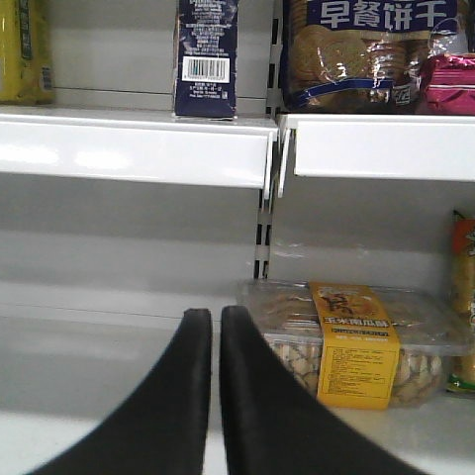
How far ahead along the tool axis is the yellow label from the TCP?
Approximately 29.5 cm.

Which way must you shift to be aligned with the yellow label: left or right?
Pretty sure it's right.

